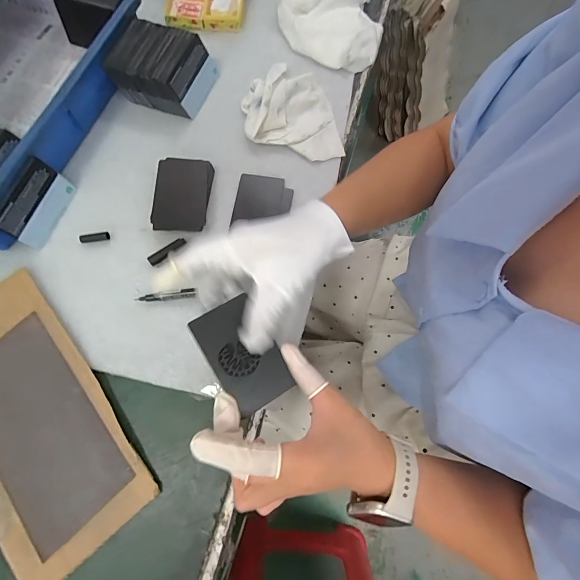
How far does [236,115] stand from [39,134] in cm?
22.2

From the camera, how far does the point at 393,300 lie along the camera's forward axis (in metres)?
0.471

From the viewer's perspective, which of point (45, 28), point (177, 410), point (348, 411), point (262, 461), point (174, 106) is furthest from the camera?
point (45, 28)

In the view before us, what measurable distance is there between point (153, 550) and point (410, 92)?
1369 millimetres

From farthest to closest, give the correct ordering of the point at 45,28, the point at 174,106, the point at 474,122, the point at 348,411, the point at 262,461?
1. the point at 45,28
2. the point at 174,106
3. the point at 474,122
4. the point at 348,411
5. the point at 262,461

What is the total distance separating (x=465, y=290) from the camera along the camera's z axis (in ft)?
0.792

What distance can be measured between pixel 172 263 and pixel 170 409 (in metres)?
0.161

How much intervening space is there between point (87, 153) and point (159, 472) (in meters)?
0.373

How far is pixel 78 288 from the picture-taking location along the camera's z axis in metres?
0.352

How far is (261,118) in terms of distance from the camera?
0.395 m

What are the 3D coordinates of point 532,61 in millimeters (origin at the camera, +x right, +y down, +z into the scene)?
(189, -179, 253)

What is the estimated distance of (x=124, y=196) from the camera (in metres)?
0.388

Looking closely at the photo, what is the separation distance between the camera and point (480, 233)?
0.222m

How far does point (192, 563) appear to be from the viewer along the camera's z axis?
28.6 cm

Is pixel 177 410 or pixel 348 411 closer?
pixel 348 411

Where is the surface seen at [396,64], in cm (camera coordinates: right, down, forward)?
(34.8, -73.8, 106.0)

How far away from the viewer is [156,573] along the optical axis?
285 millimetres

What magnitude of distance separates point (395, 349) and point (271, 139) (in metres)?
0.313

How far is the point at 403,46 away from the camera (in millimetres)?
1015

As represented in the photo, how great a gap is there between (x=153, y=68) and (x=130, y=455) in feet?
1.382

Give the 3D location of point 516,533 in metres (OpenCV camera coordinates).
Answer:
(0.177, 0.191, 0.254)

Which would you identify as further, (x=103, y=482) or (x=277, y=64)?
(x=277, y=64)

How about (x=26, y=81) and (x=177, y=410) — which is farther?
(x=26, y=81)
